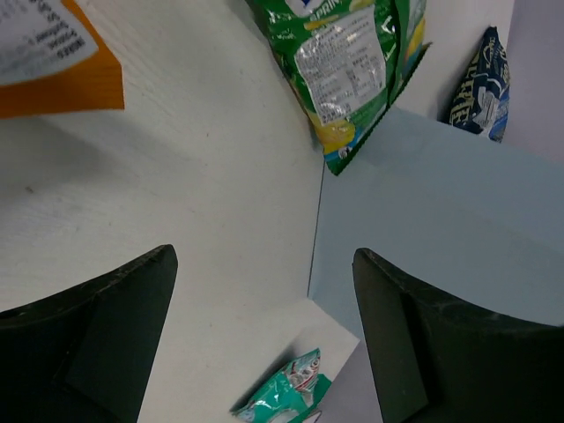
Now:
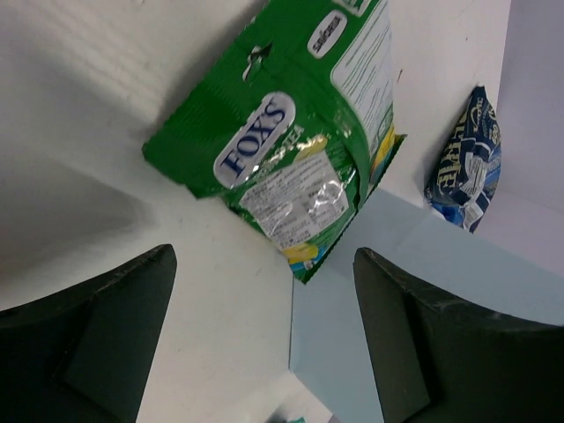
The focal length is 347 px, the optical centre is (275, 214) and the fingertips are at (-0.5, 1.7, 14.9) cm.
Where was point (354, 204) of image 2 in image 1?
[388, 91]
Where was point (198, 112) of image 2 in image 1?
out of view
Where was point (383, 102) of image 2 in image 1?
out of view
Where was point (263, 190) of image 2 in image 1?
[317, 46]
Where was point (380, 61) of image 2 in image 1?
out of view
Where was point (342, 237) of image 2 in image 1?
[374, 130]
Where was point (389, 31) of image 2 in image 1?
out of view
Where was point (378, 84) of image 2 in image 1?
out of view
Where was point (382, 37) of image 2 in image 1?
out of view
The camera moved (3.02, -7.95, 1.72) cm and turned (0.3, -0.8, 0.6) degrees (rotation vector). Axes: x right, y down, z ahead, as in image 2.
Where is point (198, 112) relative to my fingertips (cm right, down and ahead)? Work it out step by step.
In image 1: out of view, so can't triangulate
Depth: about 13.5 cm
Right of the camera = (x - centre x) * depth / focal length = (198 - 275) * 13.5 / 347 = -3.0 cm
Down from the camera = (y - centre y) * depth / focal length = (112 - 214) * 13.5 / 347 = -4.0 cm
From the fingertips = (right, down, depth) - fingertips = (-3.0, -4.0, 13.5) - (-0.5, 1.7, 14.9) = (-2.5, -5.7, -1.4) cm
If I closed now, would that point be between the fingertips? no
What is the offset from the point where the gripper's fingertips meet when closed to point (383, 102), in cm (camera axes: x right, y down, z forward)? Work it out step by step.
In image 1: out of view, so can't triangulate
Depth: about 18.4 cm
Right of the camera = (x - centre x) * depth / focal length = (383 - 275) * 18.4 / 347 = 5.7 cm
Down from the camera = (y - centre y) * depth / focal length = (102 - 214) * 18.4 / 347 = -5.9 cm
From the fingertips = (right, down, depth) - fingertips = (5.7, -5.9, 18.4) - (-0.5, 1.7, 14.9) = (6.2, -7.6, 3.5) cm
If I closed now, would that point be between the fingertips? no
